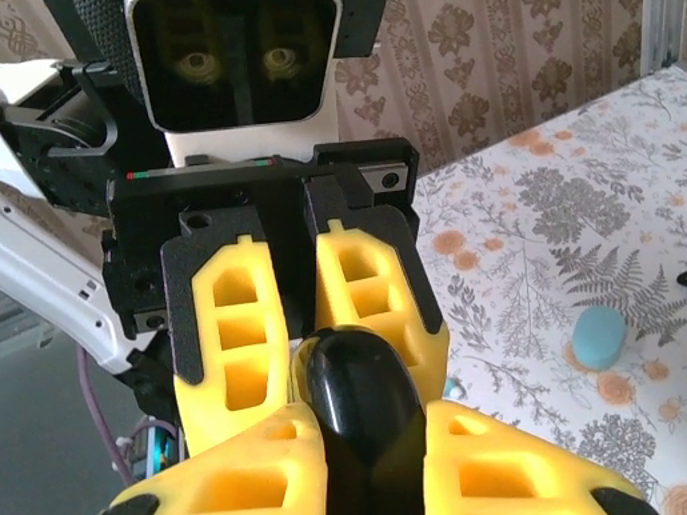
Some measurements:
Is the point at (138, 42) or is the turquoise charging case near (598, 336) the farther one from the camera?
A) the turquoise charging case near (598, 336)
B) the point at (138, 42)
A) the turquoise charging case near (598, 336)
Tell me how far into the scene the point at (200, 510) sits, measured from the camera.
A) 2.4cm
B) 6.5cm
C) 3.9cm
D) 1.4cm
B) 6.5cm
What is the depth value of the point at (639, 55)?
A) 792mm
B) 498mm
A) 792mm
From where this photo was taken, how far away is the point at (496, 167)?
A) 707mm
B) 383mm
A) 707mm
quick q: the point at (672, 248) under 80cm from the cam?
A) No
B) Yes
B) Yes
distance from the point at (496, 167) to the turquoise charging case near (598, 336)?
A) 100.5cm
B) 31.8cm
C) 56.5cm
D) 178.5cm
B) 31.8cm
